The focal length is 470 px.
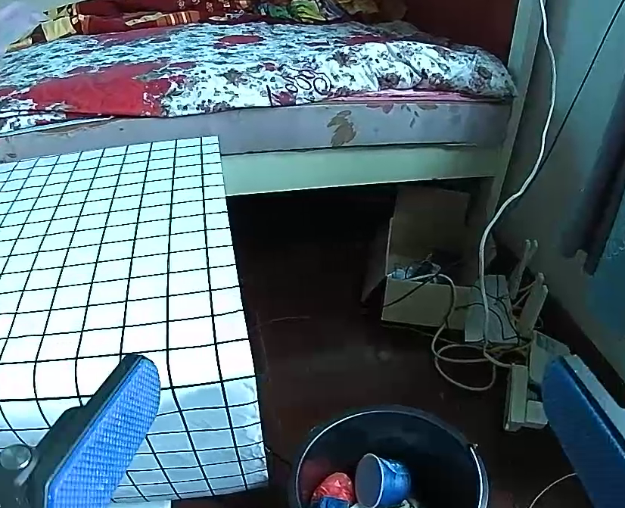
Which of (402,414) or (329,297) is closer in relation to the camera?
(402,414)

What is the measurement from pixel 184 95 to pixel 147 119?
8.4 centimetres

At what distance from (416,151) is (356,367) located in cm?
49.5

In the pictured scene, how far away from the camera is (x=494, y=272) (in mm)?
1214

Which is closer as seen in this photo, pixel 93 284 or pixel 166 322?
pixel 166 322

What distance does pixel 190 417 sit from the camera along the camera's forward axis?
42.1 cm

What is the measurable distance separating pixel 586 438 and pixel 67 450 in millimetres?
106

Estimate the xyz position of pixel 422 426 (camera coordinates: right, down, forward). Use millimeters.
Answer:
(144, 233, 582)

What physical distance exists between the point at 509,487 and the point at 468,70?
86.1 cm

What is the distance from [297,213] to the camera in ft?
4.683

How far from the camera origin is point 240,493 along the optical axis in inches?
23.47

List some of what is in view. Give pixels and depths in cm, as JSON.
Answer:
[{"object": "round black plastic bucket", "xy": [392, 500], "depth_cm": 57.9}, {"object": "floral-quilted bed", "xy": [209, 84], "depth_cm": 84.6}, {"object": "white grid-checked cloth", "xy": [27, 266], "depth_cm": 49.9}]

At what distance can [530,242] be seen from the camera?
103.8 centimetres

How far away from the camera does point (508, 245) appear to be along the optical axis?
1.179 meters

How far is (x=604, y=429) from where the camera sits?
76 millimetres

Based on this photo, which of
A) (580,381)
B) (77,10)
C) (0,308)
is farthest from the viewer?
(77,10)

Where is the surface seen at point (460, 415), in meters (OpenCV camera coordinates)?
(0.285, 0.321, 0.844)

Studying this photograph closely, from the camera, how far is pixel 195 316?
443 mm
